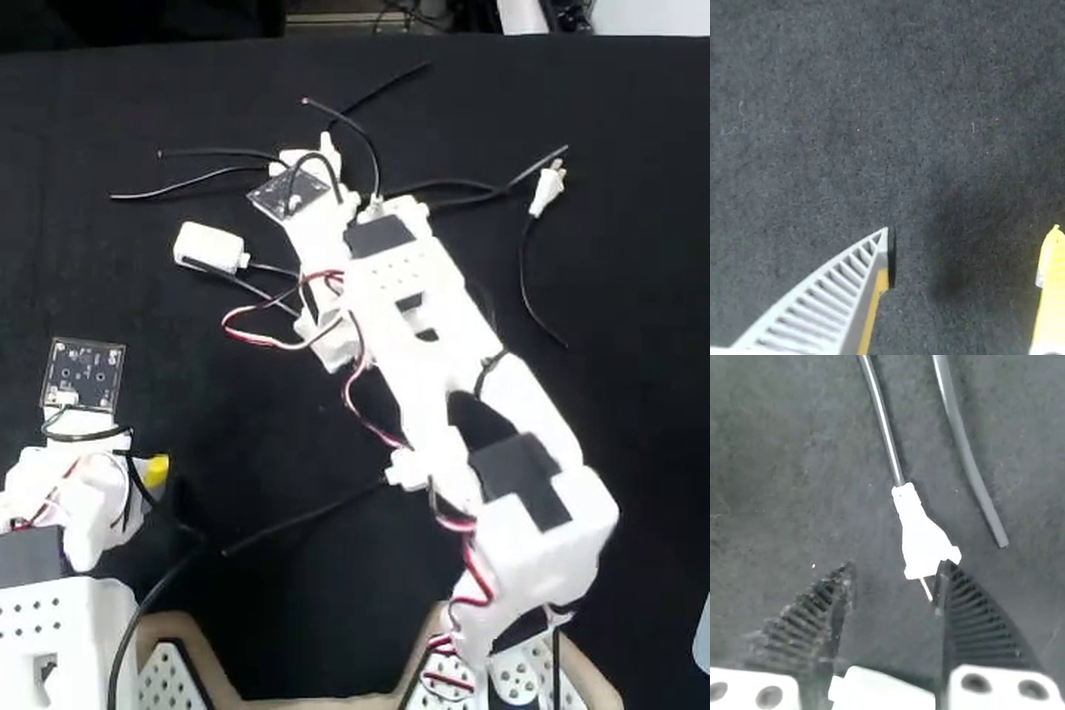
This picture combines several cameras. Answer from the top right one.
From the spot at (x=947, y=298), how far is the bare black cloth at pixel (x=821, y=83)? 99 mm.
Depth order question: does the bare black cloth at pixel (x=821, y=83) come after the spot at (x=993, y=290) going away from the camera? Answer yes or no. Yes.
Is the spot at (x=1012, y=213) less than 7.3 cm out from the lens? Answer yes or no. No.
